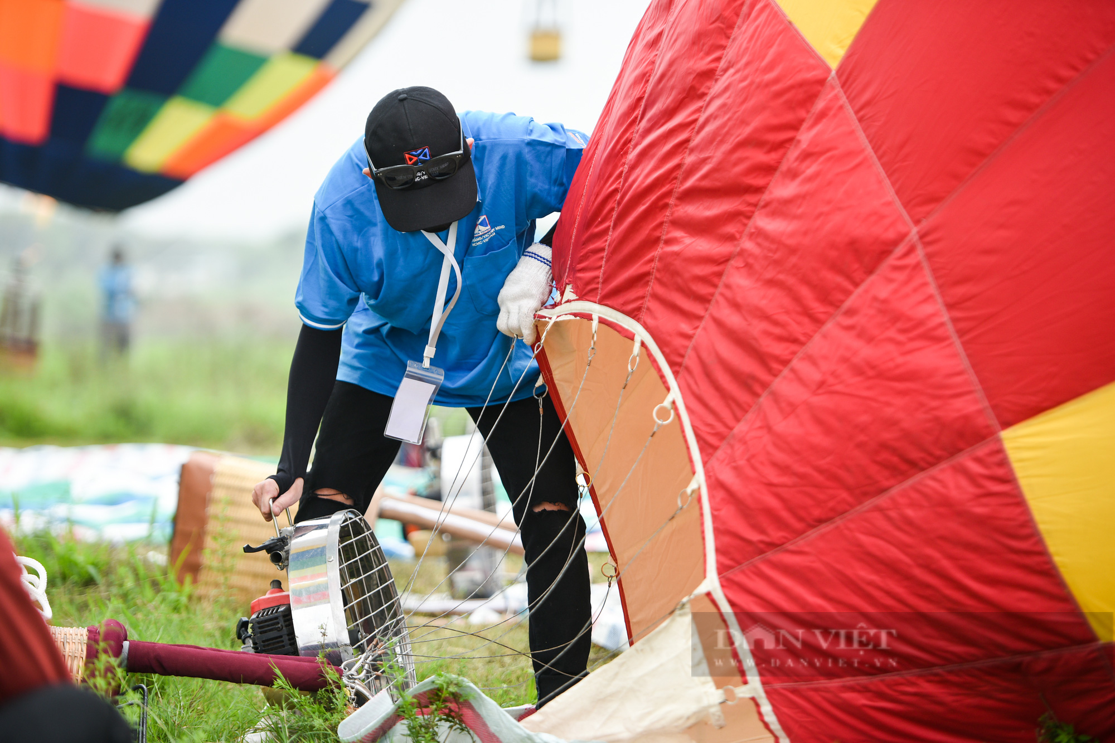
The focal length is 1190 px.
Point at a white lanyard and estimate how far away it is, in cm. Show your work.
Position in the image: (441, 289)
Edge pixels: (428, 367), (450, 224)
Size in the image = √((450 − 428)² + (367 − 224)²) = 145 px
True size ≈ 27.9 cm
Distance = focal length × true size / size in the image = 1190 × 27.9 / 145 = 229.0 cm
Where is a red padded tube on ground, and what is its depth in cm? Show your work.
Position in the image: (224, 665)
Edge pixels: (128, 656), (338, 671)
Size in the image = √((338 − 128)² + (671 − 656)²) = 211 px
True size ≈ 35.1 cm
Distance = focal length × true size / size in the image = 1190 × 35.1 / 211 = 198.0 cm
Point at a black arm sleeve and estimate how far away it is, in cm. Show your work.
Position in the image: (306, 398)
Edge pixels: (284, 492), (322, 331)
Size in the image = √((322 − 284)² + (492 − 331)²) = 165 px
True size ≈ 32.7 cm
Distance = focal length × true size / size in the image = 1190 × 32.7 / 165 = 235.8 cm
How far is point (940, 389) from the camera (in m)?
1.70
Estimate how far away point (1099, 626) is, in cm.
164.0
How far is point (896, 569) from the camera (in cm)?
171.8
